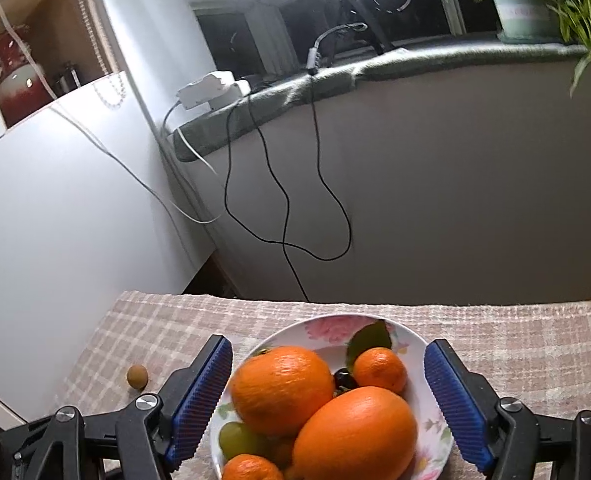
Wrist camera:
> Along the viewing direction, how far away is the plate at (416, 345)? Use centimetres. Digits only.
19.6
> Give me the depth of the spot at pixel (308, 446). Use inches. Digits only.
5.4
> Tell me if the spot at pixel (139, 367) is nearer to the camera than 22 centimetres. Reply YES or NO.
NO
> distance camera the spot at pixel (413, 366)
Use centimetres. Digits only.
19.1
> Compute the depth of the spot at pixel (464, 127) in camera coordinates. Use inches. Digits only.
15.2
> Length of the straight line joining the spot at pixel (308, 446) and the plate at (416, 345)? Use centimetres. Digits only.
10.6
